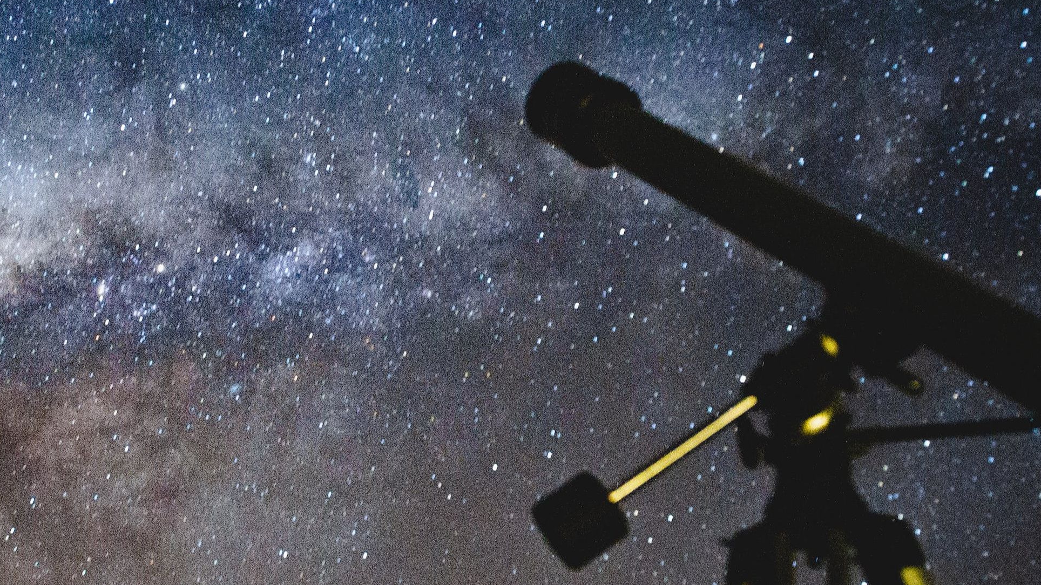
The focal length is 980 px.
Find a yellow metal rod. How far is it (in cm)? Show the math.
Position in the image: (683, 449)
Opposite edges: (608, 500), (756, 397)
Apparent span = sqrt((756 - 608)**2 + (500 - 397)**2) = 180 px
Actual span ~ 16.0 cm
Distance from the camera = focal length * actual span / apparent span = 980 * 16.0 / 180 = 87.1 cm
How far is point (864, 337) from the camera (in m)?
0.846
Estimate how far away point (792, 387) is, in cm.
87.7
